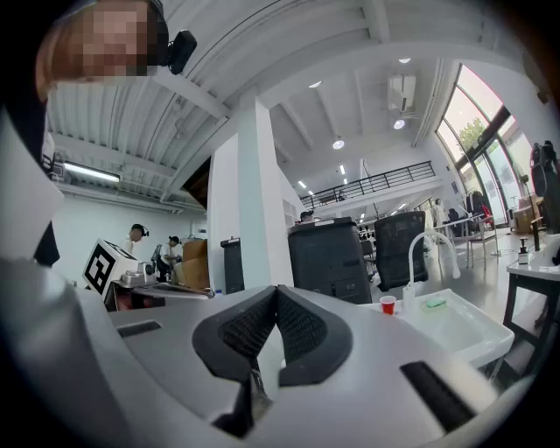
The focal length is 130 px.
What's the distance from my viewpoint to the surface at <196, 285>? Measured from the camera, the surface at <196, 285> is 1.27 meters away.
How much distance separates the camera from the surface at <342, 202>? Looking through the camera, the surface at <342, 202> is about 5.35 meters away.
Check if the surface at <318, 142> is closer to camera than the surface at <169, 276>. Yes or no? No
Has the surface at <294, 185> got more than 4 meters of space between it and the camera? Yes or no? Yes
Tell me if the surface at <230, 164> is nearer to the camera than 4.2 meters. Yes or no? Yes
